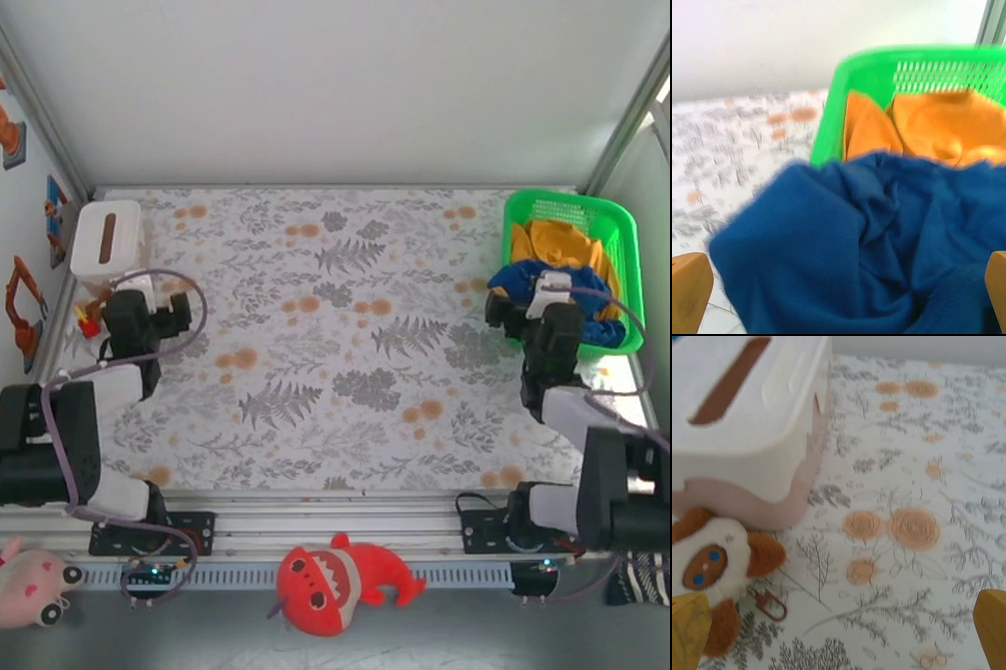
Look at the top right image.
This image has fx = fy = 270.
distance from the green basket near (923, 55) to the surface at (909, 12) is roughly 0.141 meters
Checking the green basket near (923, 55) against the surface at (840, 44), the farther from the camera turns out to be the surface at (840, 44).
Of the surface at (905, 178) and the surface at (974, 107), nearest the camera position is the surface at (905, 178).
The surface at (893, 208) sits 0.168 meters from the camera.
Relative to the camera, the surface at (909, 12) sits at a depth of 0.419 meters.
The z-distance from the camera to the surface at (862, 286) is 0.133 meters.
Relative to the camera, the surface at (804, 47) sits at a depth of 0.448 meters.
